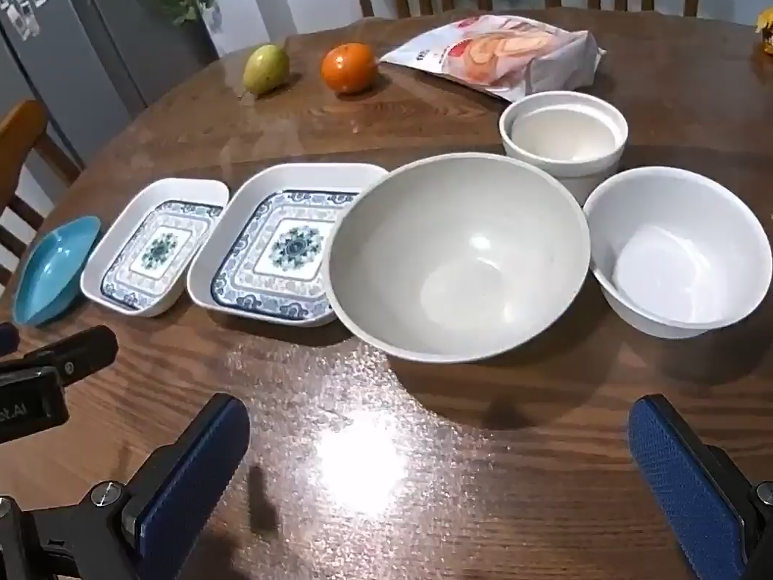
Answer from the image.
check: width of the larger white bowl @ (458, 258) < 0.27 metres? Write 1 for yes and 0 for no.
1

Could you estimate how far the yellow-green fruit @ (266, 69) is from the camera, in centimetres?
about 48.4 centimetres

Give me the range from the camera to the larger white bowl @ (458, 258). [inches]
about 11.4 inches

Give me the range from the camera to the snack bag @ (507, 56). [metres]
about 0.365 metres

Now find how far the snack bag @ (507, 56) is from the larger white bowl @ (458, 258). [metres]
about 0.200 metres

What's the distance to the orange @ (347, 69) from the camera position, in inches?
about 17.3 inches

